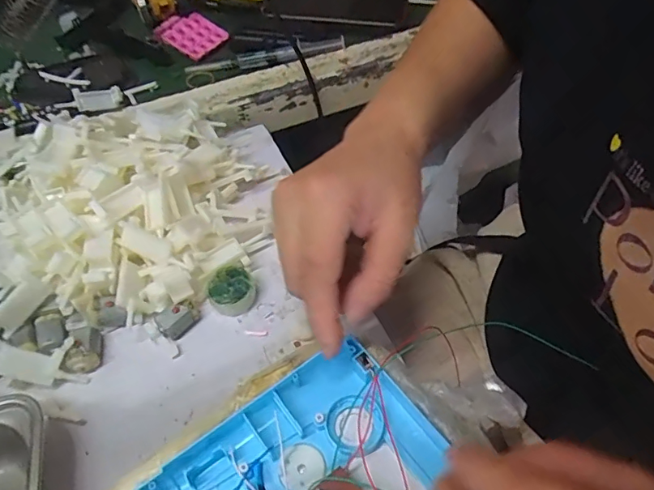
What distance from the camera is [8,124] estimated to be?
47.7 cm

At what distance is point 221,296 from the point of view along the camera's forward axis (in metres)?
0.335

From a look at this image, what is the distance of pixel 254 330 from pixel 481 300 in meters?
0.183

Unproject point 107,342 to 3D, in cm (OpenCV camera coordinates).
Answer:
(-15.1, 6.7, 33.6)

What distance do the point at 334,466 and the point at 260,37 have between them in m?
0.463

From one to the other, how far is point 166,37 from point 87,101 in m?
0.138

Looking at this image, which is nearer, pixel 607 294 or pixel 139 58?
pixel 607 294

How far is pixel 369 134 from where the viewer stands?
28.3cm

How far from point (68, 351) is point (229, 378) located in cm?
10.4

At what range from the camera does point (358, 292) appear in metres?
0.248

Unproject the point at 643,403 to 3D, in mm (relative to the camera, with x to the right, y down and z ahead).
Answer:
(208, 105, 313)

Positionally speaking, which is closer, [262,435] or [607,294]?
[607,294]

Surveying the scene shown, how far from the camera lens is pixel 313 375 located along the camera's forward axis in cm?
27.5

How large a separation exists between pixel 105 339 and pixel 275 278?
0.124 metres

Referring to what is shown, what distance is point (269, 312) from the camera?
0.343 meters

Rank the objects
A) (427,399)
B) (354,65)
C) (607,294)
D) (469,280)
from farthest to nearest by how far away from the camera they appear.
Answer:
(354,65)
(469,280)
(427,399)
(607,294)

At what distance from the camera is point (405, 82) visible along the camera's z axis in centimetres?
32.2

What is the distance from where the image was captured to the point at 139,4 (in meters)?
0.580

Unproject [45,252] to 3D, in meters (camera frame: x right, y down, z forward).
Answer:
(-0.195, 0.005, 0.341)

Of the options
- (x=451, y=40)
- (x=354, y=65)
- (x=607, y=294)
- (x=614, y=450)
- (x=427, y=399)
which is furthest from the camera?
(x=354, y=65)

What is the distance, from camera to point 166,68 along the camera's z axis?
539 mm

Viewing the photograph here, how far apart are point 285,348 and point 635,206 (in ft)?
0.720

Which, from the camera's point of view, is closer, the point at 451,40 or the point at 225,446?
the point at 225,446
